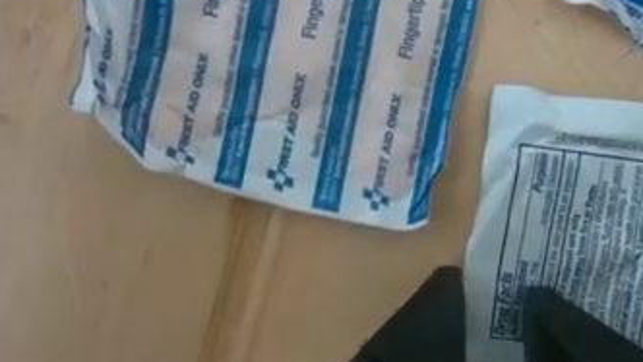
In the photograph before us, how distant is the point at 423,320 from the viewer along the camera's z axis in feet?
0.283

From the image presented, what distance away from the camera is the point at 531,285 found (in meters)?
0.095

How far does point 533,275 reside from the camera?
9.5cm

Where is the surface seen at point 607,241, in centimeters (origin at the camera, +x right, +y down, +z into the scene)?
(4.4, 0.9, 9.0)

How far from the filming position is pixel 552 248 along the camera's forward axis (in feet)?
0.305

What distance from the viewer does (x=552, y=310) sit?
0.284ft

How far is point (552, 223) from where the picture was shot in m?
0.093

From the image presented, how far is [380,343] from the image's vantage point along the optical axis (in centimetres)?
7.9

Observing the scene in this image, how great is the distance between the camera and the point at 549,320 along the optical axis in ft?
0.276

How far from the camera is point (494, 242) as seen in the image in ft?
0.314
